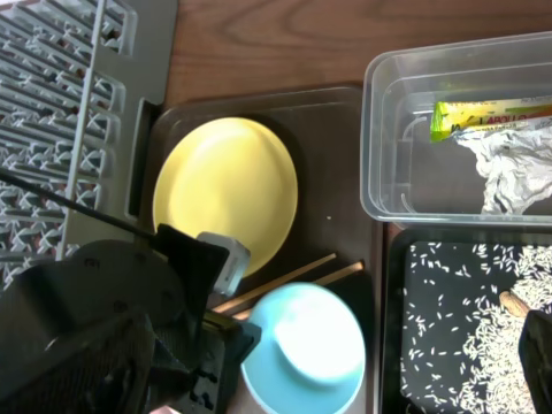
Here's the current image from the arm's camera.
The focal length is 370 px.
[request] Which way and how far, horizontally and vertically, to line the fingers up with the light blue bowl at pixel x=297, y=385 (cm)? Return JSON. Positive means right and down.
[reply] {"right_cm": -3.5, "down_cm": 24.3}
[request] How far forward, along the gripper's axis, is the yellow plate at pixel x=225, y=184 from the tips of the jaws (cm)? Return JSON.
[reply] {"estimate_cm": 33.1}
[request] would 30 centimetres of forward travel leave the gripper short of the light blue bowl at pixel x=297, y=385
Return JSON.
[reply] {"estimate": false}
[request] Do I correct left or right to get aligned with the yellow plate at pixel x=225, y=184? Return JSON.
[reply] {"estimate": "left"}
